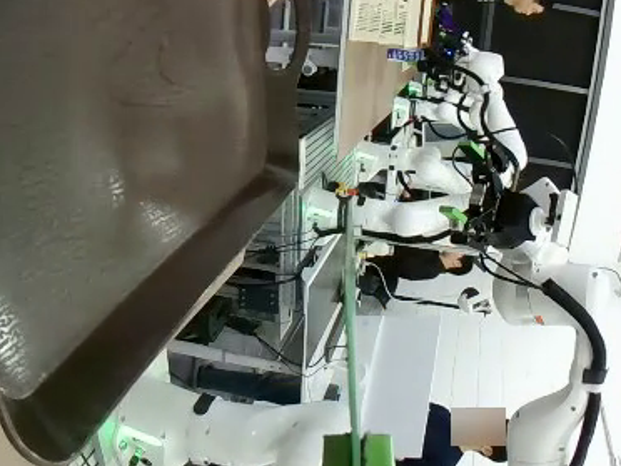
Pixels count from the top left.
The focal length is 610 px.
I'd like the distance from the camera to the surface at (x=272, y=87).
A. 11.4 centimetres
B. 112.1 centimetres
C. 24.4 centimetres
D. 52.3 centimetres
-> D
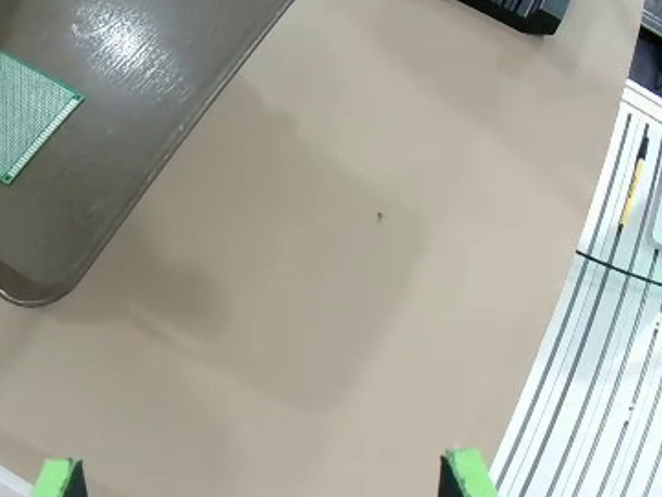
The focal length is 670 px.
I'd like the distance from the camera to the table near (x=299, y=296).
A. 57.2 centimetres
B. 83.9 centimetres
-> A
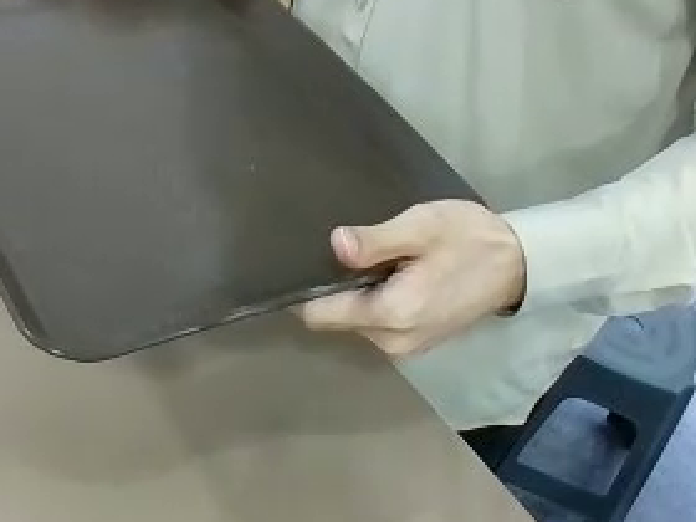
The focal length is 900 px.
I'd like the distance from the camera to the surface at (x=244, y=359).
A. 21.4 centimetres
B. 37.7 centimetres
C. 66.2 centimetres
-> C
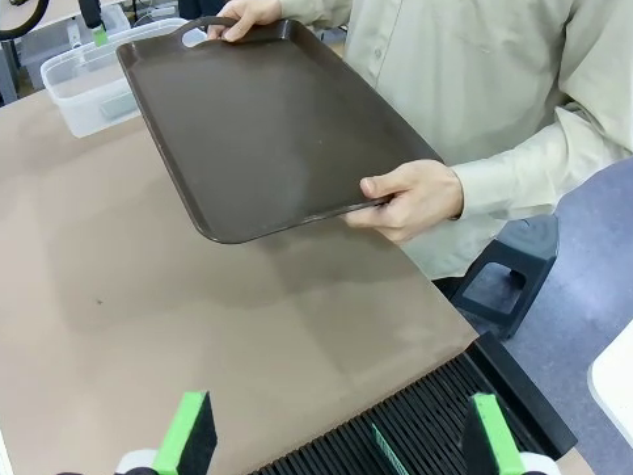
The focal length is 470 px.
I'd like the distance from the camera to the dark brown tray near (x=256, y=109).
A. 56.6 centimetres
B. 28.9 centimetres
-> A
